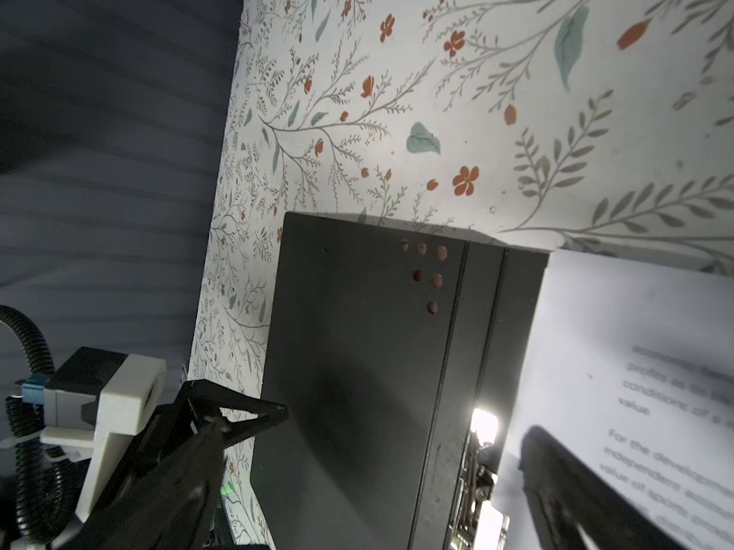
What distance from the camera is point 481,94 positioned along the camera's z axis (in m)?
0.168

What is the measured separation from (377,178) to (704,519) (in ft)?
0.716

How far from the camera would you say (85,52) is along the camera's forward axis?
44.8cm

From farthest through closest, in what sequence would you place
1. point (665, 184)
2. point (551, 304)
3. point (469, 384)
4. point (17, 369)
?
1. point (17, 369)
2. point (469, 384)
3. point (551, 304)
4. point (665, 184)

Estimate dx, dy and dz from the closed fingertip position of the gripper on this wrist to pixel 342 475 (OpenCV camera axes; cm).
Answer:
(-1.9, 9.4, 14.3)

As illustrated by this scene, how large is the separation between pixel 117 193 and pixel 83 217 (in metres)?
0.060

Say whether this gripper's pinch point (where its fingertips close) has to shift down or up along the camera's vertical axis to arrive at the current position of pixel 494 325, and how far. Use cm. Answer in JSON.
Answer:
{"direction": "up", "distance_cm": 2.5}

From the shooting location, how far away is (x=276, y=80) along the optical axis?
0.378m

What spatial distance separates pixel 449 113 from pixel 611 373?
0.149 metres

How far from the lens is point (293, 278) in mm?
312

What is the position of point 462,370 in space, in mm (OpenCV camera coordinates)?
(51, 48, 166)

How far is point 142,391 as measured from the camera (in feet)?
0.571

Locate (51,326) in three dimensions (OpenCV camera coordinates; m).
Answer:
(-0.531, 0.081, 0.535)

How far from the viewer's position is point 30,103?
434 mm

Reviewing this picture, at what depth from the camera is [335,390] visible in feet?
0.818

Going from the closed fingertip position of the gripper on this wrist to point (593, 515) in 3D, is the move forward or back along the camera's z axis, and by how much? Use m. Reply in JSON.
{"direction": "back", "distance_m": 0.028}

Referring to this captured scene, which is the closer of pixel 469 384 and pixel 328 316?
pixel 469 384

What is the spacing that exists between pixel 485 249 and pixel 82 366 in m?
0.224

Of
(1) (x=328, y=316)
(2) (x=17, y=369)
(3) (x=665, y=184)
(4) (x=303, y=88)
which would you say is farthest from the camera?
(2) (x=17, y=369)

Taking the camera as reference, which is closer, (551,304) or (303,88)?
(551,304)

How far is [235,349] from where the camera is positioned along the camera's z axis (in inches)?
17.31

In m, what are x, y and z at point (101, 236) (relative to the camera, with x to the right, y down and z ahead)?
(-0.446, -0.062, 0.530)

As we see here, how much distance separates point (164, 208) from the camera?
568 millimetres

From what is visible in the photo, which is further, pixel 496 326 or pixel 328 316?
pixel 328 316

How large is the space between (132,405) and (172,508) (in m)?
0.129

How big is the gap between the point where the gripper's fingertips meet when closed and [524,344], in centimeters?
8.9

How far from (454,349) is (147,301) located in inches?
25.17
